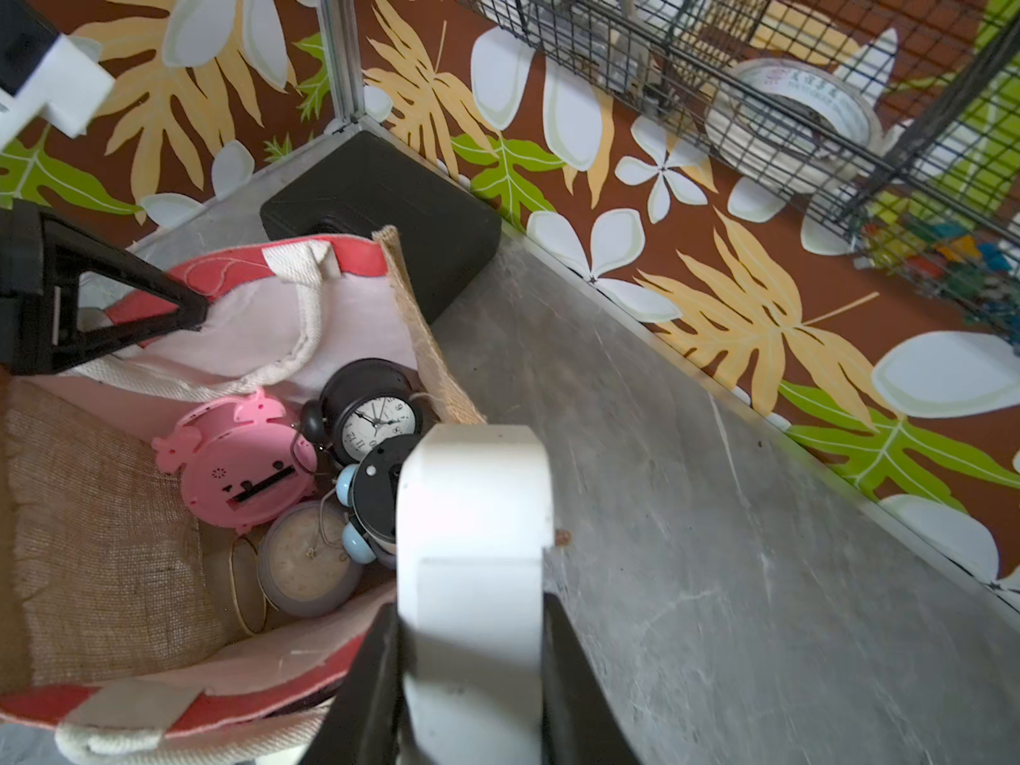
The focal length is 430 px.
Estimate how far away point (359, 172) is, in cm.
52.9
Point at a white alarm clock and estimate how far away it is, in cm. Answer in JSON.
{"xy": [469, 563], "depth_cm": 7.8}
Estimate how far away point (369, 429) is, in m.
0.379
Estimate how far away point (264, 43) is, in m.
0.565
